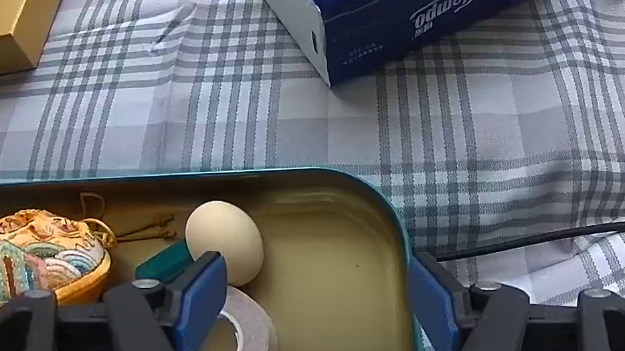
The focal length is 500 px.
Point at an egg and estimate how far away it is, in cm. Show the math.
Position in the image: (221, 227)
Edge pixels: (190, 214), (262, 265)
Size in pixels = sqrt((262 - 190)**2 + (265 - 214)**2) = 88 px
Physical size ~ 3.8 cm
Distance = focal length * physical size / size in pixels = 500 * 3.8 / 88 = 21.6 cm
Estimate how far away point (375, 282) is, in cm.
22.0
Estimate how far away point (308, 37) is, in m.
0.25
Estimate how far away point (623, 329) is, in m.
0.07
